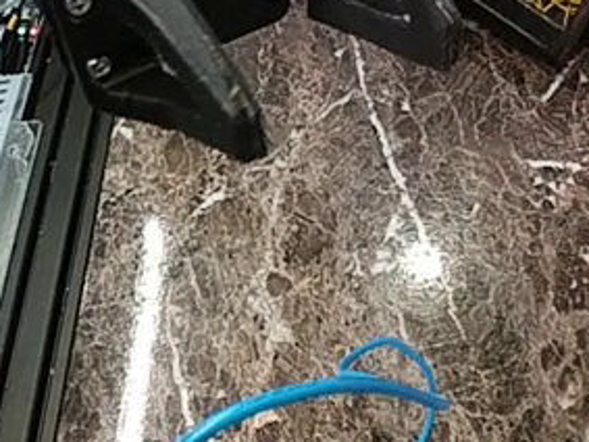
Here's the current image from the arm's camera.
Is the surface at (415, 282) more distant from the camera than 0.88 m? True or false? false
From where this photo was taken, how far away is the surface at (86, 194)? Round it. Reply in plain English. It's about 0.49 m away.
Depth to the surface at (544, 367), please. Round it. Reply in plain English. 0.40 m, roughly.
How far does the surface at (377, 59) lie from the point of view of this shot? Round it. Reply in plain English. Around 0.53 m.
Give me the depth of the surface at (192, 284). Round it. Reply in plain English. Somewhere near 0.45 m.
